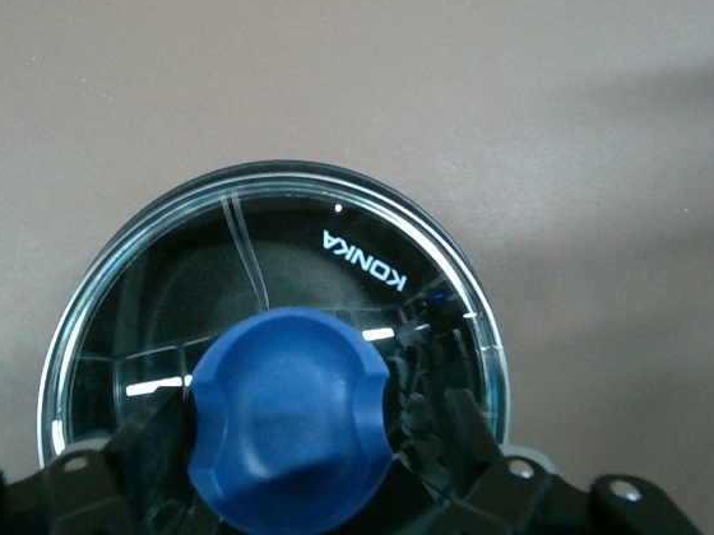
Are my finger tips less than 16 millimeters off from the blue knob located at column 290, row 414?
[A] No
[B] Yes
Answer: A
